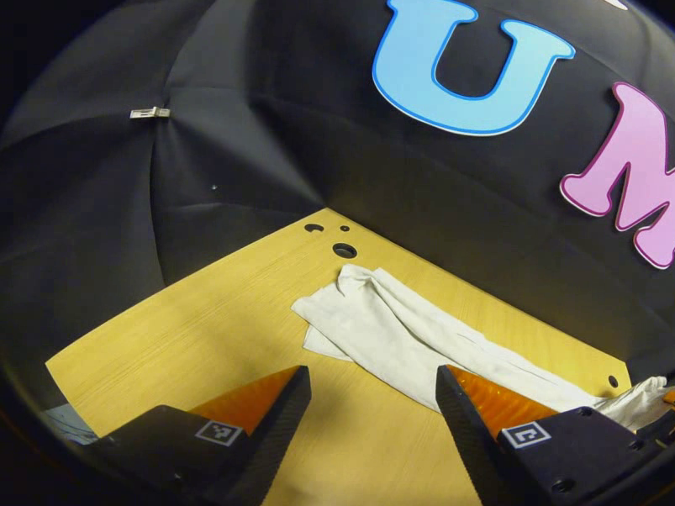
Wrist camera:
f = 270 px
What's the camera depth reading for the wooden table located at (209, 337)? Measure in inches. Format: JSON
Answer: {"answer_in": 13.3}
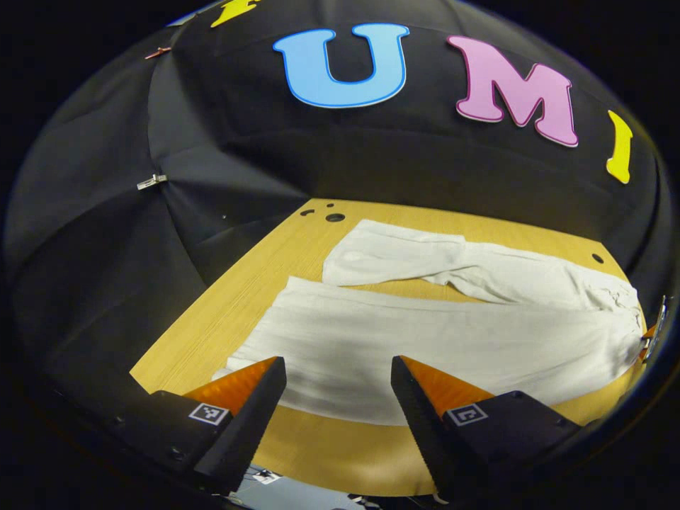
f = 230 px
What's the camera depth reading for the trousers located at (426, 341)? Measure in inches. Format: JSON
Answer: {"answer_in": 11.0}
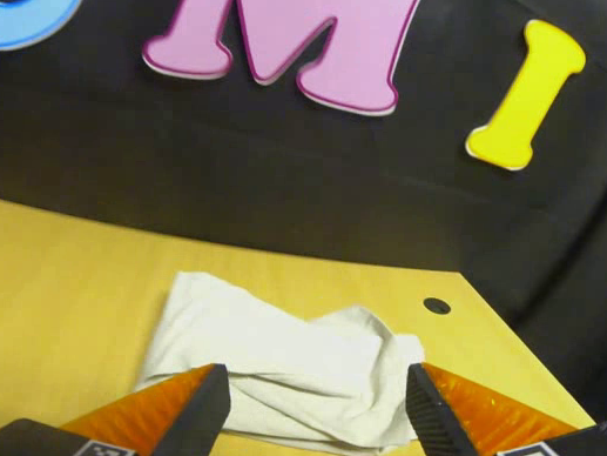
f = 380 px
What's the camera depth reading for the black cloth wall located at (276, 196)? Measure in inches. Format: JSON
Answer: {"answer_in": 22.3}
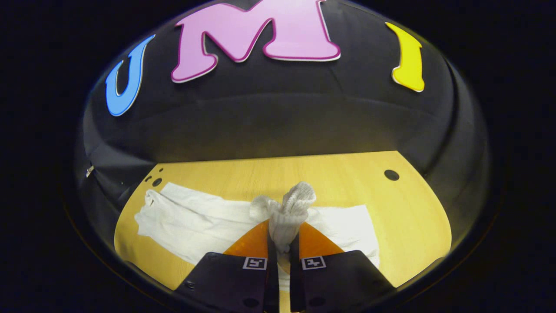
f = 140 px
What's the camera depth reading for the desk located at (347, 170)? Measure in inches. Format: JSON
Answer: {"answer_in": 13.8}
